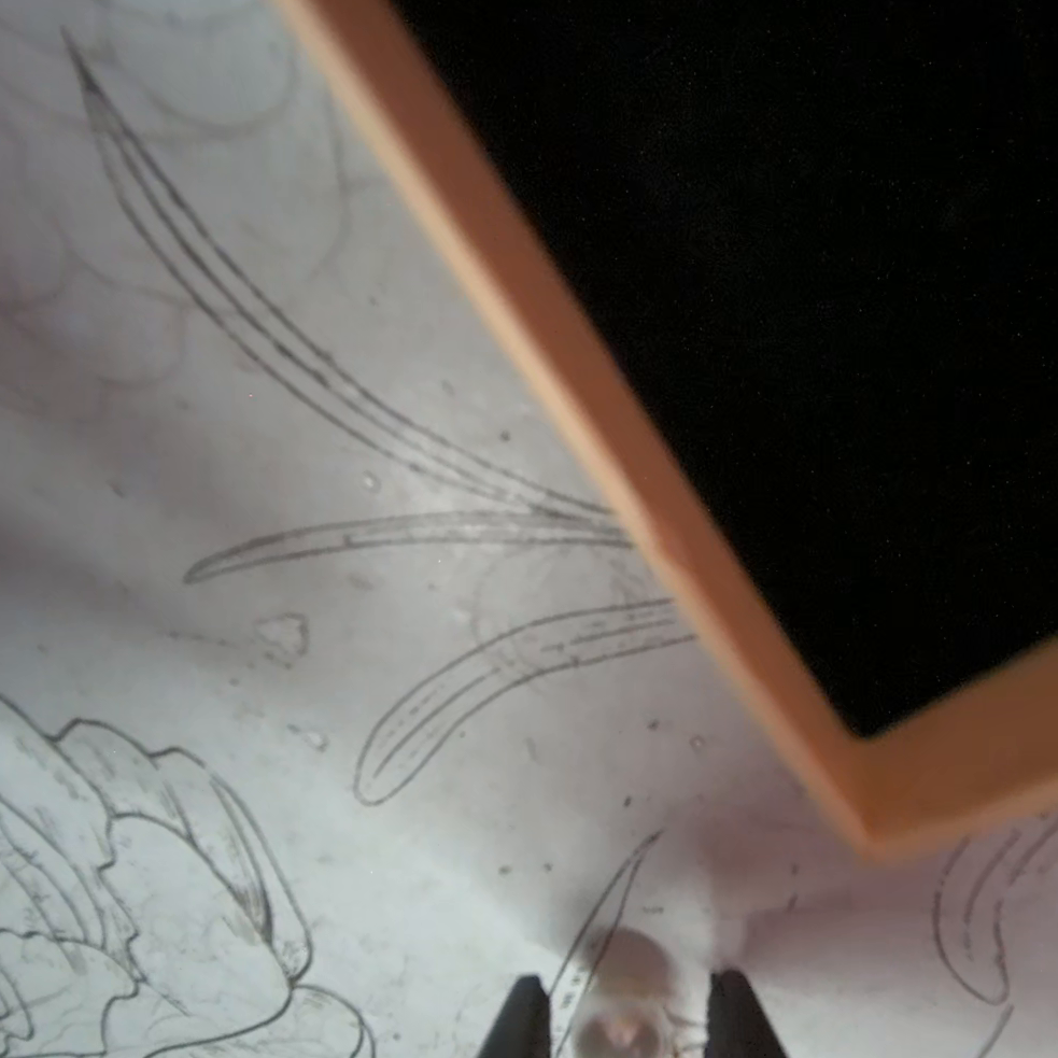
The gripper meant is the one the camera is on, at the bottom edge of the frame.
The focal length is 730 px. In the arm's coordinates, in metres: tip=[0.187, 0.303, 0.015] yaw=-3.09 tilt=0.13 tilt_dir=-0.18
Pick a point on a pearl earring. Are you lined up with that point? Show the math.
Pearl earring: at (618, 1051)
Going straight down, the gripper lands at: (639, 959)
Offset right in the picture ≈ -0.002 m
Offset up in the picture ≈ -0.012 m
Picture right, in the arm's axes = (cos(yaw), sin(yaw)) = (cos(-3.09), sin(-3.09)) = (-0.999, -0.052)
Picture up, in the arm's axes = (-sin(yaw), cos(yaw)) = (0.052, -0.999)
Move = offset right × picture right + offset up × picture up = -0.002 × (-0.999, -0.052) + (-0.012) × (0.052, -0.999) = (0.001, 0.012) m
Target = tip + move = (0.187, 0.303) + (0.001, 0.012) = (0.188, 0.315) m
Distance to move = √(0.001² + 0.012²) = 0.012 m
Lined up (within 0.02 m)? 0.012 < 0.02, so yes
